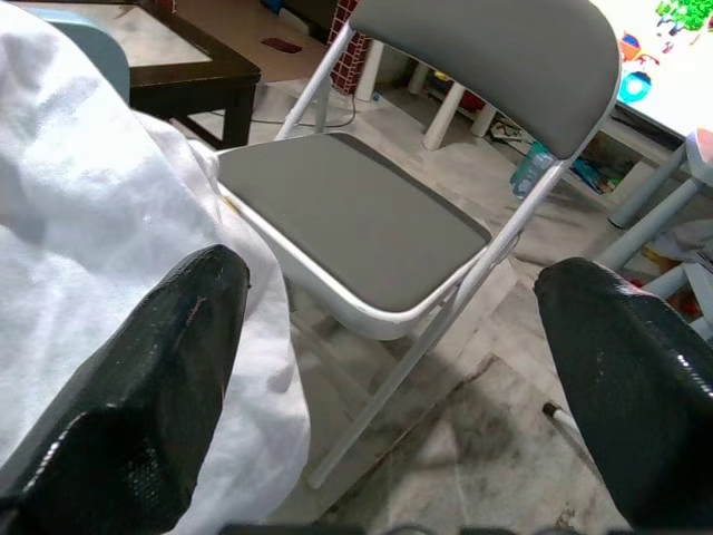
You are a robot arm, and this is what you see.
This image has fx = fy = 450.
Input: I'd like the distance from the camera to pixel (423, 288).
Output: 616 mm, roughly.
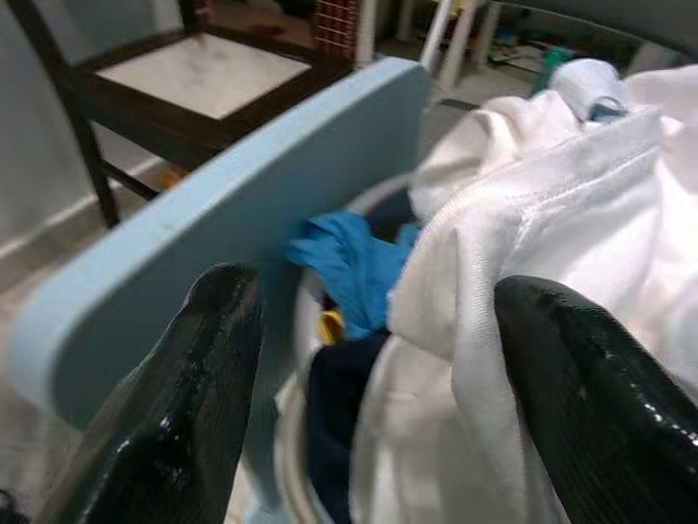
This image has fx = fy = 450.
Input: I'd like the distance from the camera to pixel (227, 343).
Output: 71 mm, roughly.
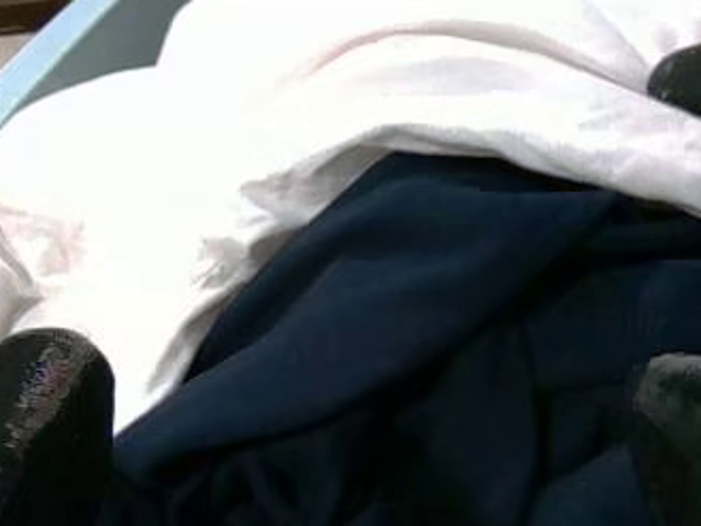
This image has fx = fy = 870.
Input: I'd like the distance from the camera to the navy garment seen at (480, 522).
Output: 204 mm, roughly.
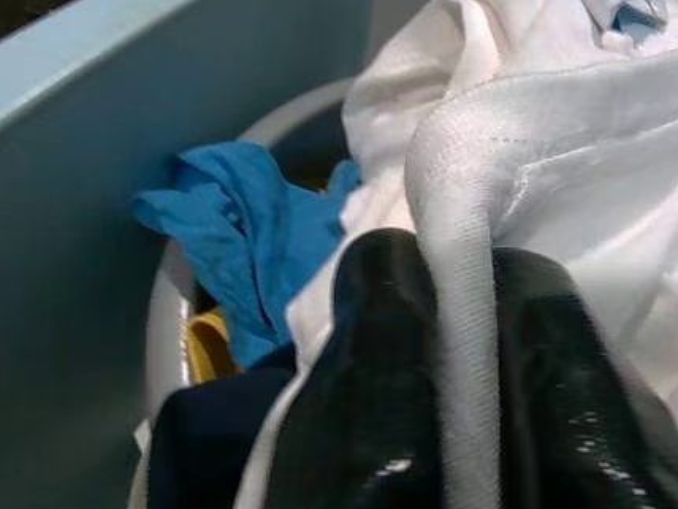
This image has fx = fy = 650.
Input: I'd like the distance from the camera to pixel (92, 35).
Output: 232 mm, roughly.
